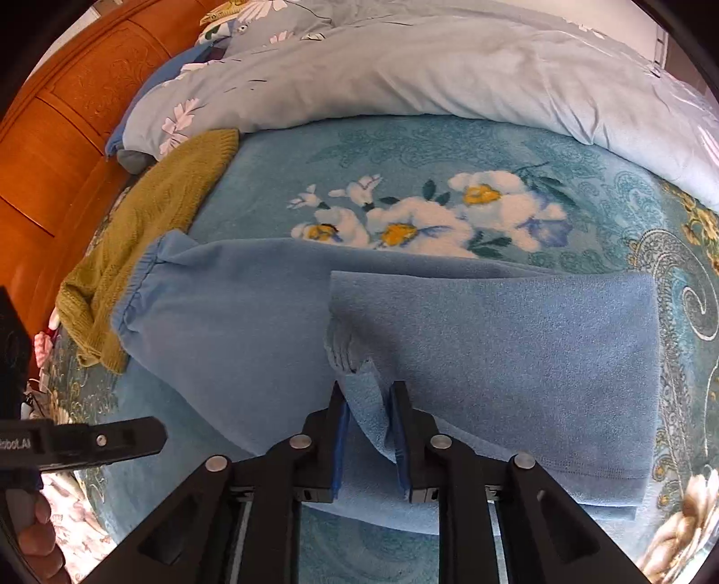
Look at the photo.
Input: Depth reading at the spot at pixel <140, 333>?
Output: roughly 0.194 m
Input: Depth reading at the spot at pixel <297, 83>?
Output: roughly 0.247 m
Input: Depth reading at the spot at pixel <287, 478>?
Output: roughly 0.061 m
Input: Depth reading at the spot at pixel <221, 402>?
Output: roughly 0.164 m
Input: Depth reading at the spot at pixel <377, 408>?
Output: roughly 0.111 m
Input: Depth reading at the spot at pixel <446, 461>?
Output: roughly 0.068 m
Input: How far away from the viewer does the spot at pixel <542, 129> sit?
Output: roughly 0.193 m
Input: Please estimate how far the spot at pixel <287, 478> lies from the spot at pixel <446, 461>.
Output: roughly 0.044 m
